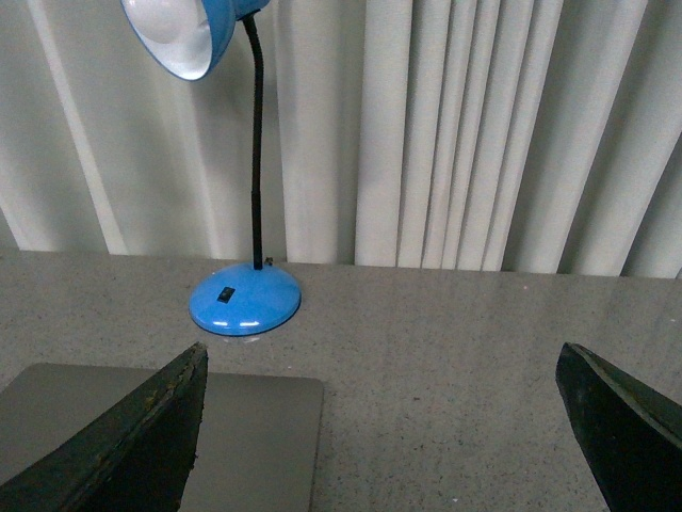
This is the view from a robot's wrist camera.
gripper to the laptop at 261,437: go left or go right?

left

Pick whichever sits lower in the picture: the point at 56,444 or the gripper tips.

the point at 56,444

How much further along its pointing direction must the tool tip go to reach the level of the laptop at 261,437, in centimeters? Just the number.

16.5

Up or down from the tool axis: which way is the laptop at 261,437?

down

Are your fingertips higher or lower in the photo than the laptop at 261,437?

higher

